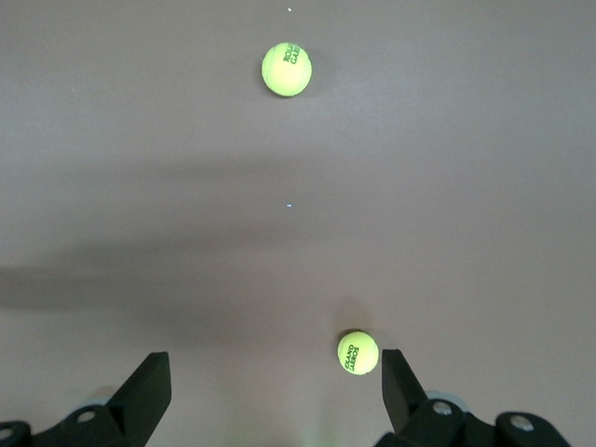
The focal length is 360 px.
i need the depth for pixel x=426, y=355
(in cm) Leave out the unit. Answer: 65.4
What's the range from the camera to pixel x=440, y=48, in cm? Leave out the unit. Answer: 52.2
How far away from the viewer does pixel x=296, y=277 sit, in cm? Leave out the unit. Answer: 61.2
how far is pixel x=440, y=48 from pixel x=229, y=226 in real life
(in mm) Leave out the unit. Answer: 418
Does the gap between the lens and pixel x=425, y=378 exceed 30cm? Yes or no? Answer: yes
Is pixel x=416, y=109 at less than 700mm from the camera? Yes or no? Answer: yes
